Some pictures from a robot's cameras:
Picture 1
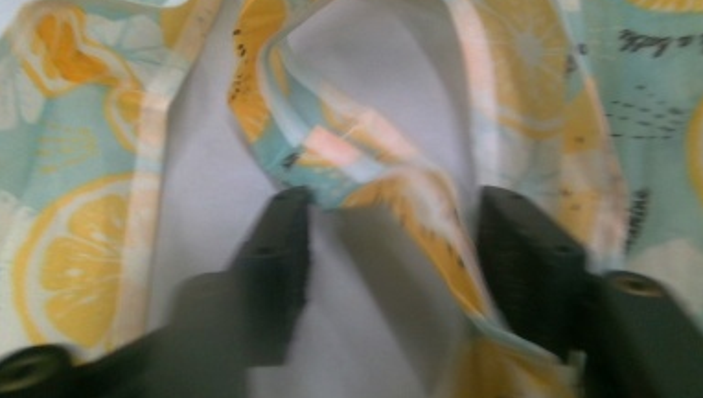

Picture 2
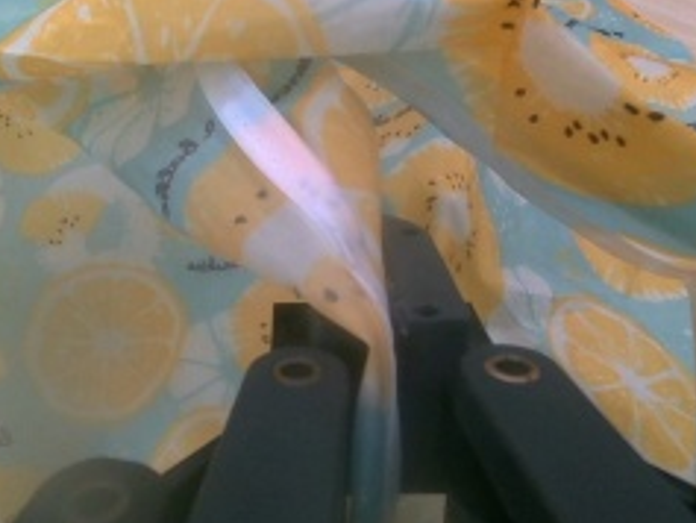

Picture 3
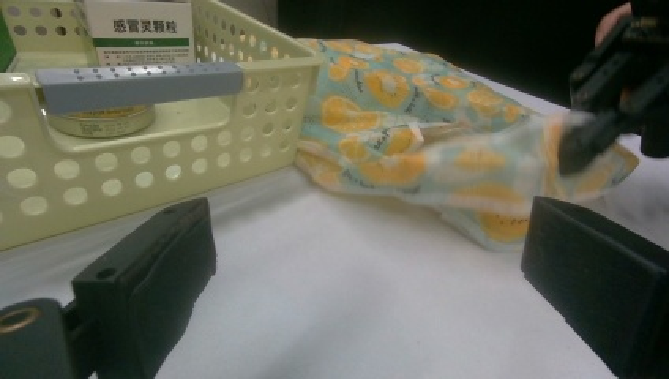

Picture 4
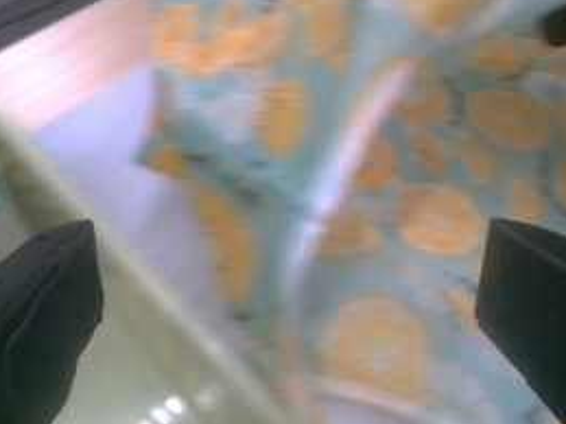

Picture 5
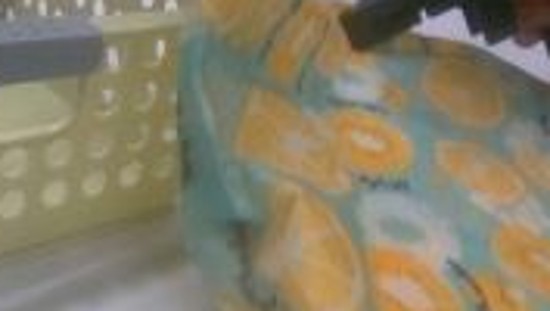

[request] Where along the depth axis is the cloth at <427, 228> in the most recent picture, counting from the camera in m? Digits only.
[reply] 0.277
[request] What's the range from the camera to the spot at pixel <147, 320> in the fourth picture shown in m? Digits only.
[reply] 0.162
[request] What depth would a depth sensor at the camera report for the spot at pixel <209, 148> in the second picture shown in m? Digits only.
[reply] 0.089
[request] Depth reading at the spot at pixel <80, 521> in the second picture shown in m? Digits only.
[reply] 0.054
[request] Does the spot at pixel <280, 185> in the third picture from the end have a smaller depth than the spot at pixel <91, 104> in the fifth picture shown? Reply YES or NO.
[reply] NO
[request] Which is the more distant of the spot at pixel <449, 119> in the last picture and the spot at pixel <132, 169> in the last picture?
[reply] spot at pixel <449, 119> in the last picture
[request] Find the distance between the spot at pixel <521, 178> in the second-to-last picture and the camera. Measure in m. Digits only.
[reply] 0.284
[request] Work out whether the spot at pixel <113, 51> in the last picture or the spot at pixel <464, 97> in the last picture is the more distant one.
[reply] spot at pixel <464, 97> in the last picture
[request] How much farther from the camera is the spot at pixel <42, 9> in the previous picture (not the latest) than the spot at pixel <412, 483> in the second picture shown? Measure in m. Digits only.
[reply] 1.244
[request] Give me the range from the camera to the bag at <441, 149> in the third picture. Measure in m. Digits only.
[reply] 0.211
